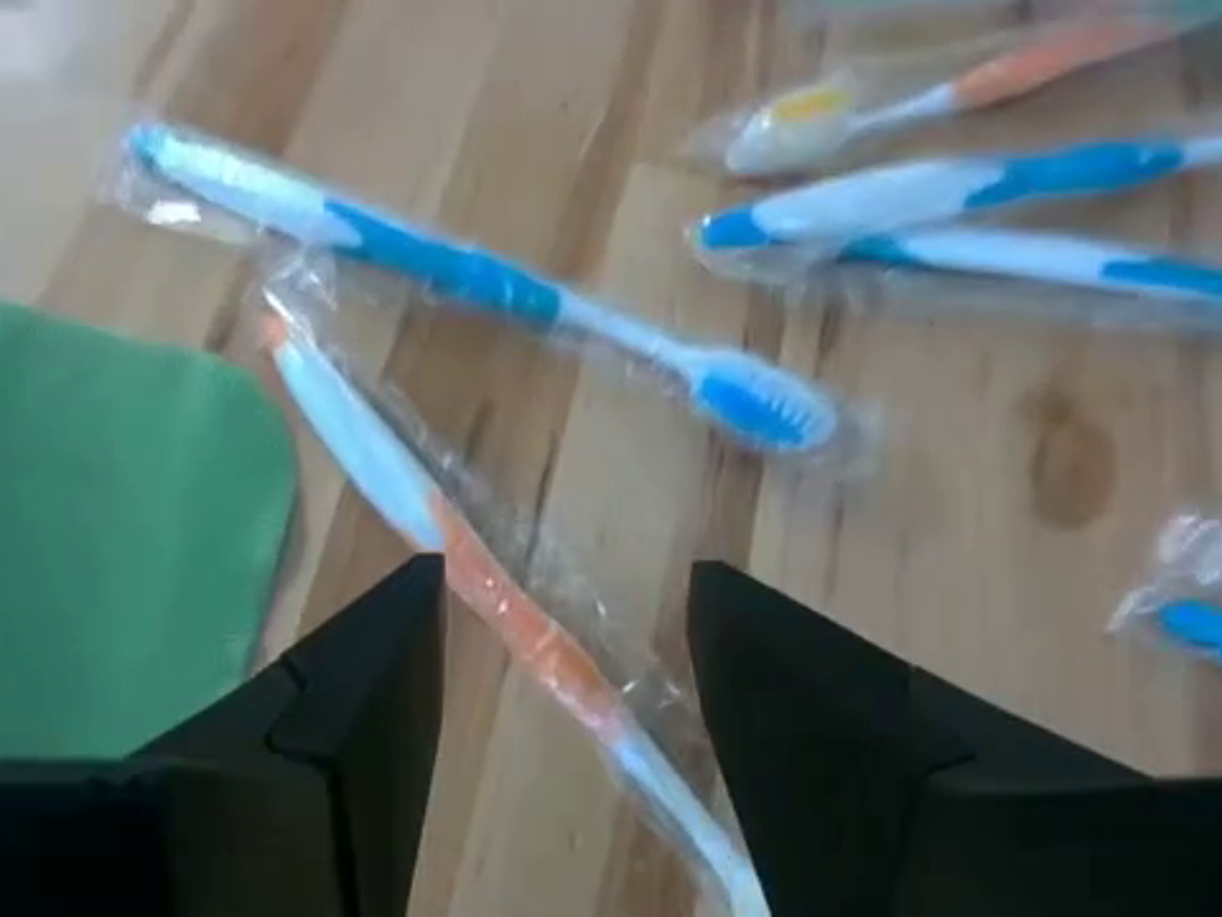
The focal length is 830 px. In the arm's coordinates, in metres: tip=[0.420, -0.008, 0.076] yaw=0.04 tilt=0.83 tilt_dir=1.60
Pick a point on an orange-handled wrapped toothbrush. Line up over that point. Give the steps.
Orange-handled wrapped toothbrush: at (512, 599)
Going straight down, the gripper lands at: (536, 725)
Offset right in the picture ≈ -0.005 m
Offset up in the picture ≈ 0.028 m
Picture right, in the arm's axes = (cos(yaw), sin(yaw)) = (cos(0.04), sin(0.04)) = (0.999, 0.040)
Picture up, in the arm's axes = (-sin(yaw), cos(yaw)) = (-0.040, 0.999)
Move = offset right * picture right + offset up * picture up = -0.005 * (0.999, 0.040) + 0.028 * (-0.040, 0.999) = (-0.006, 0.028) m
Goal = tip + move = (0.420, -0.008) + (-0.006, 0.028) = (0.414, 0.020) m
Length of the move = sqrt((-0.006)^2 + 0.028^2) = 0.029 m
Already lined up (within 0.02 m)? 0.029 >= 0.02, so no
